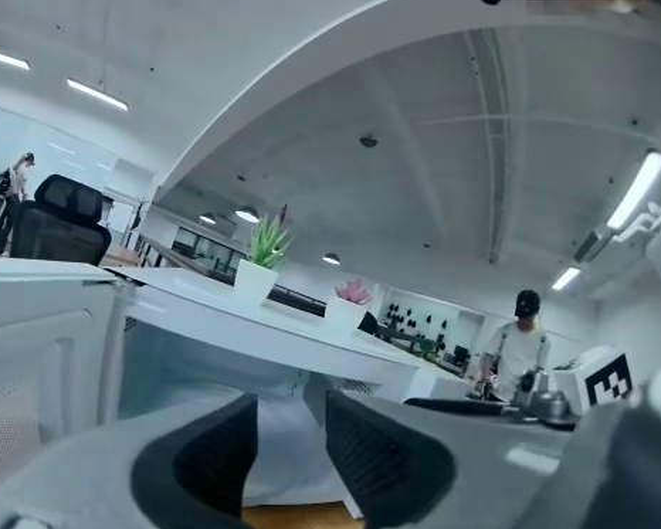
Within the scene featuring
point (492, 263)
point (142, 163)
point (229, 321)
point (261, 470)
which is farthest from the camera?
point (492, 263)

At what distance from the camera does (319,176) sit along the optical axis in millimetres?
3744

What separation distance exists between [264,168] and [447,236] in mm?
3919

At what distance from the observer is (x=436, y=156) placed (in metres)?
2.722

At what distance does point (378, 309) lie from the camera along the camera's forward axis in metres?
6.178

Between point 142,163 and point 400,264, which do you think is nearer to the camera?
point 142,163

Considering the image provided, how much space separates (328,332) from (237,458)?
0.637 ft

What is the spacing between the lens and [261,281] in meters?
0.252

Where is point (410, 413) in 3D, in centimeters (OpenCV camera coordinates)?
(3.0, 5.2, 6.5)

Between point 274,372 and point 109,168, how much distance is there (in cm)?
516.6

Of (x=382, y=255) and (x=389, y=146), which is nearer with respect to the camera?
(x=389, y=146)

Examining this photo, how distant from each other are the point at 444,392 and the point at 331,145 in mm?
3344

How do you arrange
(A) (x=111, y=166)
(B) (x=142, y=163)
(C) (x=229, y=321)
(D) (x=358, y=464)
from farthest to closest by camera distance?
(B) (x=142, y=163)
(A) (x=111, y=166)
(C) (x=229, y=321)
(D) (x=358, y=464)

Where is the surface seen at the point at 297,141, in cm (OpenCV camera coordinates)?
(-44.4, -184.9, 298.1)

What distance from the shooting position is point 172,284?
6.45 inches

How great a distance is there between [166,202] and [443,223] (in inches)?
244.16

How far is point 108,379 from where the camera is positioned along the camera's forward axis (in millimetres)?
107

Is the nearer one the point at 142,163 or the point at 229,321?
the point at 229,321

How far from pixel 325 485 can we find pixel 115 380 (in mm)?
287

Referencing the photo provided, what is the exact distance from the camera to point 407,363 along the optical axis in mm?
245

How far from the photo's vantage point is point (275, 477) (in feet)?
0.633

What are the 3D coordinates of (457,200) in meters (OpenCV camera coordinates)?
(2.127, -1.085, 3.388)

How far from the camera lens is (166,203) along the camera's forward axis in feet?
14.031
